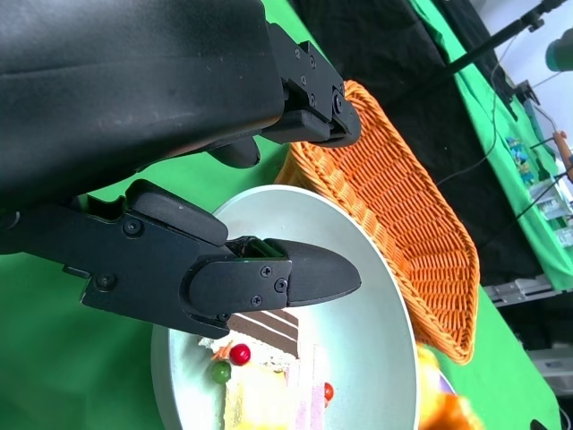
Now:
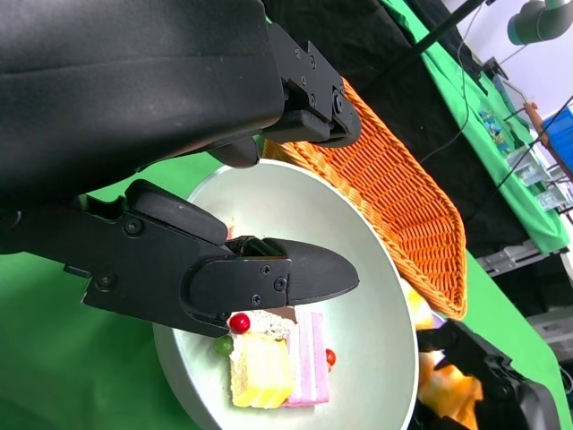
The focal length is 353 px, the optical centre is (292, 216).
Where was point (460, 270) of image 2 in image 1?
[471, 311]
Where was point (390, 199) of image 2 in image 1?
[406, 225]
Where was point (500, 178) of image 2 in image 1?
[520, 209]
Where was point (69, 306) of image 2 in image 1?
[69, 317]
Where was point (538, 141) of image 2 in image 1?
[564, 175]
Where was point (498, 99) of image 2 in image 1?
[527, 126]
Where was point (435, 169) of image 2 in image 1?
[454, 192]
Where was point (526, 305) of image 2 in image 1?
[530, 338]
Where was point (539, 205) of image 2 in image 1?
[557, 241]
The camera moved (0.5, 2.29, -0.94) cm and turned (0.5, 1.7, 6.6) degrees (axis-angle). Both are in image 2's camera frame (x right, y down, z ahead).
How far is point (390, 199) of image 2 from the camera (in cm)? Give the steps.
Match in image 1: (406, 225)
Lens distortion: small
Without the rotation = (406, 225) rotated by (-0.5, -1.7, -6.6) degrees = (395, 216)
Shift in y = 216 - 199 = 17 px
Pixels from centre = 216 - 216 = 0 px
Depth = (focal length × move down - pixels from centre × move ahead) / shift = (353 × 2.29 - 0 × (-0.94)) / 17 = (808.37 - 0) / 17 = 808.37 / 17 = 47.6 cm
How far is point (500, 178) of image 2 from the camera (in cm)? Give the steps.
Match in image 1: (520, 209)
Lens distortion: small
Without the rotation = (520, 209) rotated by (-0.5, -1.7, -6.6) degrees = (503, 187)
Shift in y = 187 - 178 = 9 px, too small to triangulate
Depth by eye ≈ 89.1 cm
